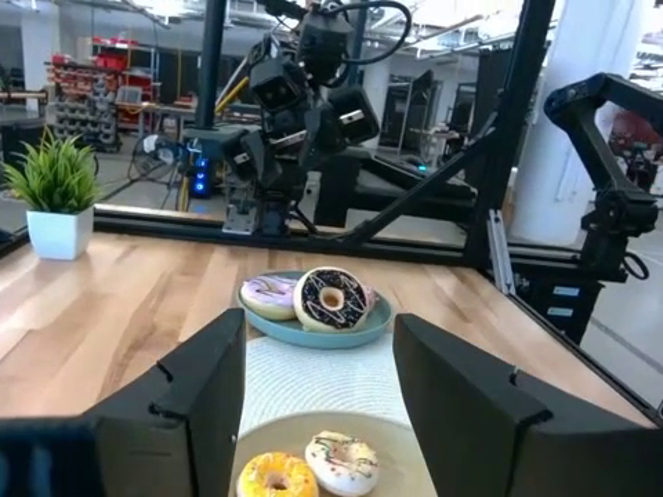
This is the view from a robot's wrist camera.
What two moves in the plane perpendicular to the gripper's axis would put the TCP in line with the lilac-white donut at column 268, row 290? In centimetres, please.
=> Left: 3.0 centimetres, down: 14.5 centimetres.
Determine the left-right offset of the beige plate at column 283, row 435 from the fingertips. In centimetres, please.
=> Left: 1.2 centimetres.
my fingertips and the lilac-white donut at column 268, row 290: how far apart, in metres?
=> ~0.371 metres.
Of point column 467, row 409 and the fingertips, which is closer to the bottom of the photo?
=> Point column 467, row 409.
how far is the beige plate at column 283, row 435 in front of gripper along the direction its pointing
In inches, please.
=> ~5.3 inches.
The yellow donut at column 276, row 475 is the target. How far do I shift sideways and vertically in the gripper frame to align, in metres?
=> Left: 0.016 metres, down: 0.154 metres.
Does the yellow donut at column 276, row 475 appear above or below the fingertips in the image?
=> Below.
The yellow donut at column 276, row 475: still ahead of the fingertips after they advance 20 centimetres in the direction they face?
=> Nope.
